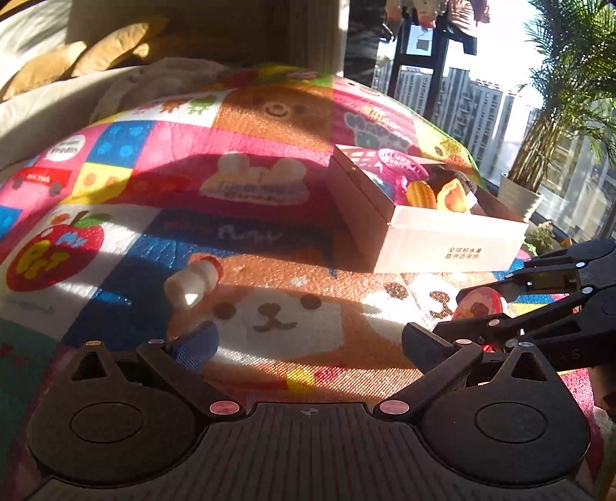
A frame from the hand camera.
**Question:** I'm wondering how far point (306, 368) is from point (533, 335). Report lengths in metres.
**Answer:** 0.134 m

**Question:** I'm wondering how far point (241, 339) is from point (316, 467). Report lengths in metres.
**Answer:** 0.147 m

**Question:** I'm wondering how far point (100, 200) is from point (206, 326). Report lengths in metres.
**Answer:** 0.307 m

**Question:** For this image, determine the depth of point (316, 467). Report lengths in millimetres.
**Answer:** 42 mm

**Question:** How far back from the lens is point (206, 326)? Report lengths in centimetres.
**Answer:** 12.5 cm

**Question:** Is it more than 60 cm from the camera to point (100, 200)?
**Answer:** No

